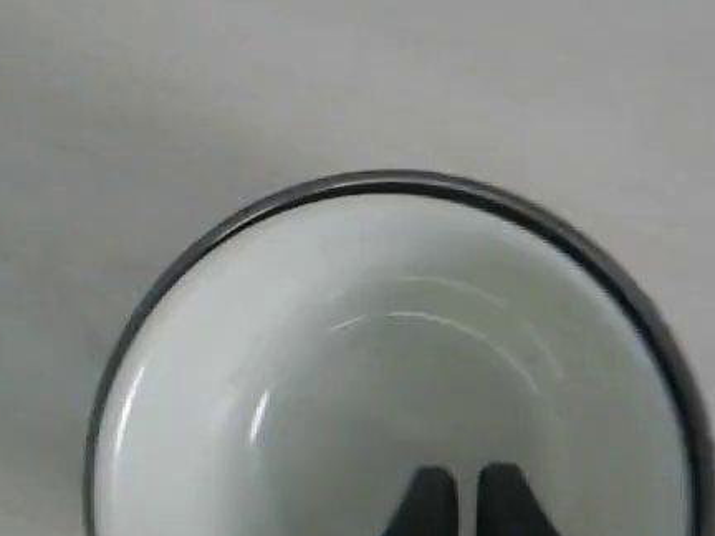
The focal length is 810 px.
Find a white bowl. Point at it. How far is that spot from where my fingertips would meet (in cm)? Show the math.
Where the fingertips would meet: at (470, 524), depth ≈ 12.0 cm
White bowl: at (374, 325), depth ≈ 22.0 cm
Forward = object depth - fingertip depth = 22.0 - 12.0 = 10.0 cm
Right of the fingertips ≈ -2.6 cm
Down from the fingertips ≈ -2.7 cm
Total distance = sqrt(forward^2 + right^2 + down^2) = sqrt(10.0^2 + (-2.6)^2 + (-2.7)^2) = 10.7 cm
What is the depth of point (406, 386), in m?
0.230
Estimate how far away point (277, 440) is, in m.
0.219
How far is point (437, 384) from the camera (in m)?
0.230
